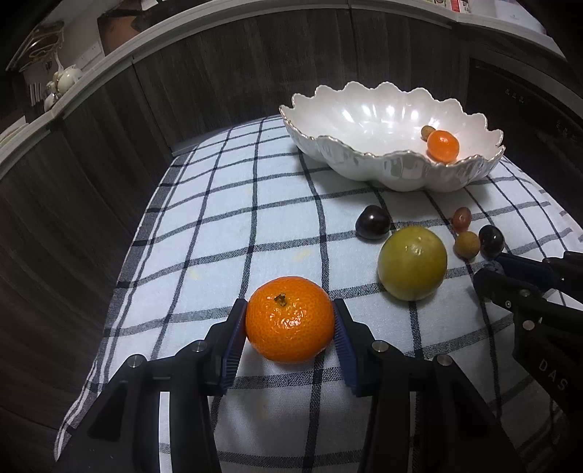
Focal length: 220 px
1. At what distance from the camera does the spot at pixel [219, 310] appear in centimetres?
15.5cm
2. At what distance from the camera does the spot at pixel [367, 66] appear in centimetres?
44.2cm
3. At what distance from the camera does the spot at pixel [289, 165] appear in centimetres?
26.6cm
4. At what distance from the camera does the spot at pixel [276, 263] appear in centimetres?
17.5cm
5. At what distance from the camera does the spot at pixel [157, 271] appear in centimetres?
18.8cm
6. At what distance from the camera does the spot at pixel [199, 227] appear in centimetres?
21.8cm
